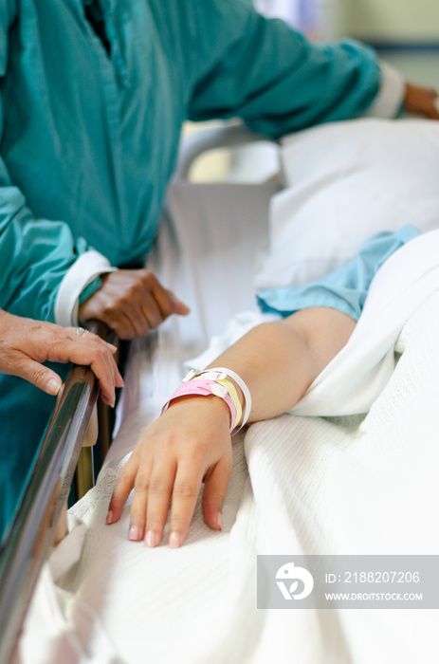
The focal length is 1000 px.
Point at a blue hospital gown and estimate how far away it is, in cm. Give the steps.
Location: (340, 280)
Opposite edges: (266, 312), (418, 234)
Size in pixels = √((418 − 266)² + (312 − 234)²) = 171 px
Real size ≈ 23.5 cm
Depth = focal length × real size ÷ size in pixels = 1000 × 23.5 ÷ 171 = 137.4 cm
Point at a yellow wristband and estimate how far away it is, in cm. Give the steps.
Location: (228, 388)
Opposite edges: (206, 373), (242, 414)
Size in pixels = √((242 − 206)² + (414 − 373)²) = 55 px
Real size ≈ 5.9 cm
Depth = focal length × real size ÷ size in pixels = 1000 × 5.9 ÷ 55 = 107.3 cm
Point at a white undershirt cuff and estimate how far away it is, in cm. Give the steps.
Location: (78, 285)
Opposite edges: (57, 322), (98, 251)
Size in pixels = √((98 − 57)² + (322 − 251)²) = 82 px
Real size ≈ 10.9 cm
Depth = focal length × real size ÷ size in pixels = 1000 × 10.9 ÷ 82 = 132.9 cm
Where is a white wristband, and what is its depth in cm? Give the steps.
Location: (243, 390)
Opposite edges: (221, 366), (249, 415)
Size in pixels = √((249 − 221)² + (415 − 366)²) = 56 px
Real size ≈ 6.3 cm
Depth = focal length × real size ÷ size in pixels = 1000 × 6.3 ÷ 56 = 112.5 cm
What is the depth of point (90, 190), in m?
1.561
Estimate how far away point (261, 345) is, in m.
1.180
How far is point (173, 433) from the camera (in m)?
1.025
